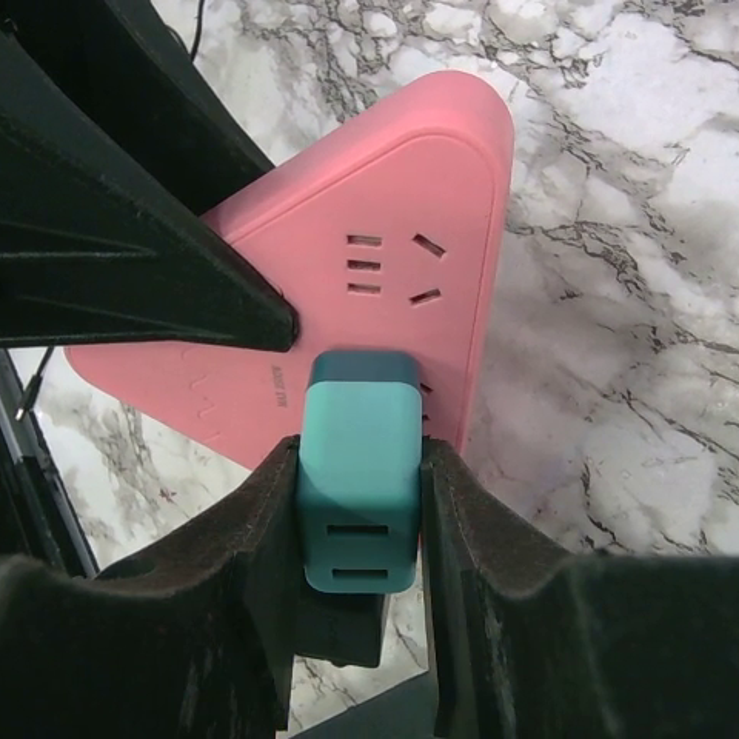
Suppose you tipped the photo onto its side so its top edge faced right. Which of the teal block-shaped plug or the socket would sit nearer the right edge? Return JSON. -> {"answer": "the socket"}
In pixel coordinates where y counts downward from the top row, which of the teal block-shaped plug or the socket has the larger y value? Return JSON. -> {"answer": "the teal block-shaped plug"}
